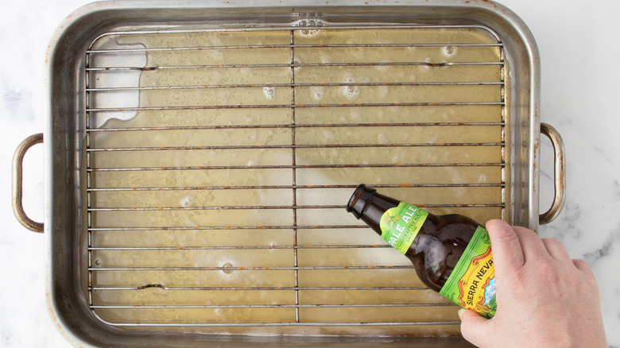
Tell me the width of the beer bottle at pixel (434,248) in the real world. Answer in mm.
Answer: 58
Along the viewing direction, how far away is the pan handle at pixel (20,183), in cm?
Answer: 44.5
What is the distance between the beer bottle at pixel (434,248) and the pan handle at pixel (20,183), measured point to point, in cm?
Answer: 38.6
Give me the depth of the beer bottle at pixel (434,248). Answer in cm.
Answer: 38.4
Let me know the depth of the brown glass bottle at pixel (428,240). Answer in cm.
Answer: 38.5
